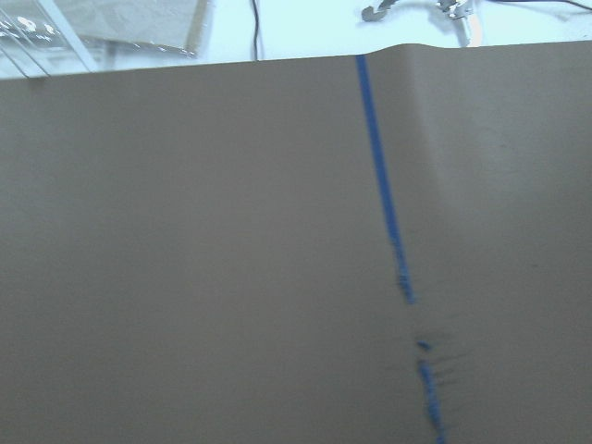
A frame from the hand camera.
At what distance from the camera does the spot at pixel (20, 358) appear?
about 365 millimetres
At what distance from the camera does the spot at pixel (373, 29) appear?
about 583 millimetres
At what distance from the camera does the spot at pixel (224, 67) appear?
about 449 millimetres
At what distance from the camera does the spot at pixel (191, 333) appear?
about 367 millimetres
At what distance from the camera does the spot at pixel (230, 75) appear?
about 446 millimetres
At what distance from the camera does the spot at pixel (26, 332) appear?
about 371 millimetres
